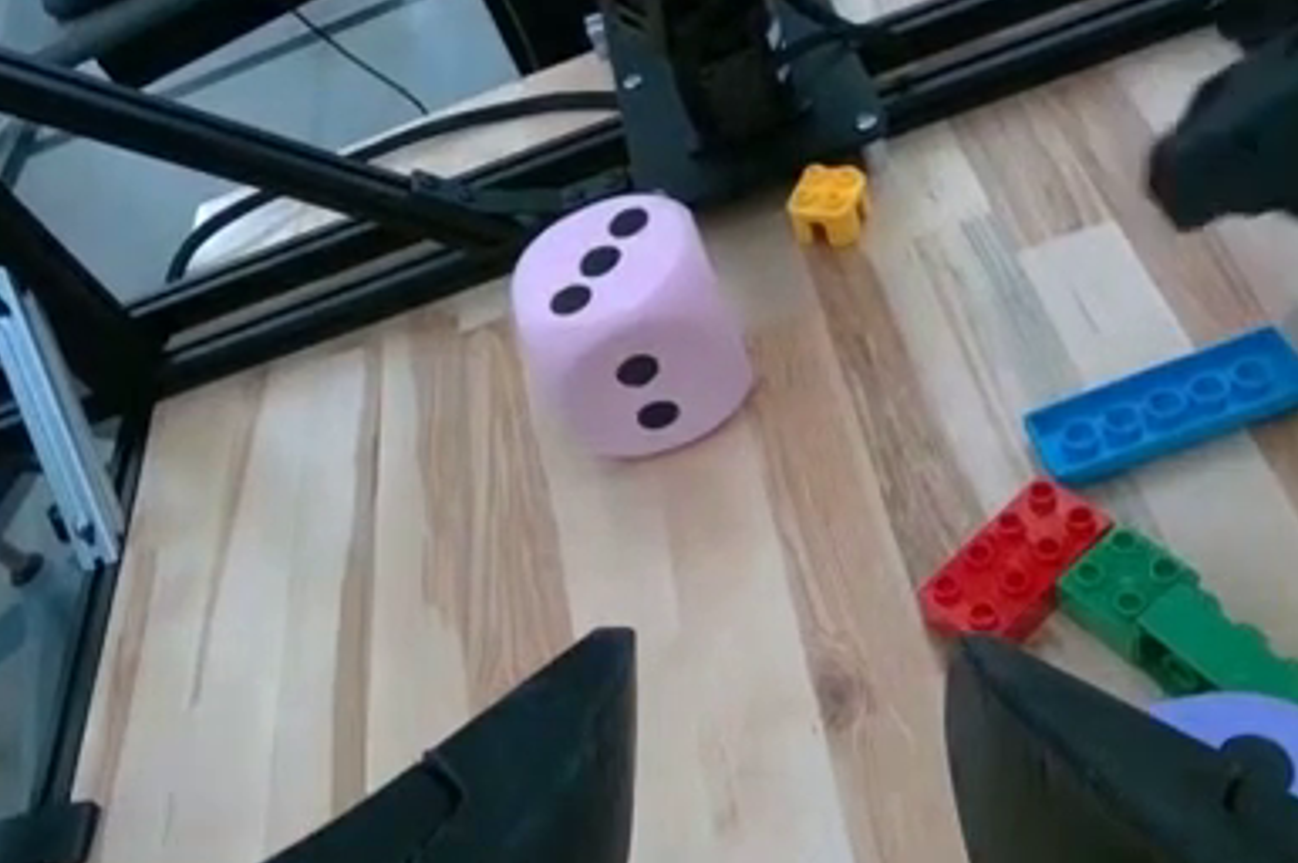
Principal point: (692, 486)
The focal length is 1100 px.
Prompt: camera frame is x right, y down, z forward. where is the pink die, in cm?
Response: (-2.9, -6.8, 41.5)

